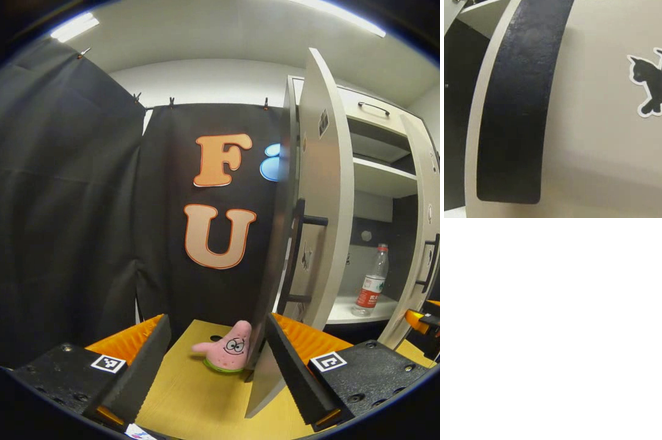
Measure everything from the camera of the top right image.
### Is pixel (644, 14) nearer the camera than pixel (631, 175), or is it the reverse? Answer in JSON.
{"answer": "pixel (631, 175)"}

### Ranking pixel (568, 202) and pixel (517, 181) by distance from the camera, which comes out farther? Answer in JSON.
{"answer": "pixel (568, 202)"}

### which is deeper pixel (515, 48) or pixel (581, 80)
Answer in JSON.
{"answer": "pixel (581, 80)"}

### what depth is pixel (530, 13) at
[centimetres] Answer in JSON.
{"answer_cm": 13.5}

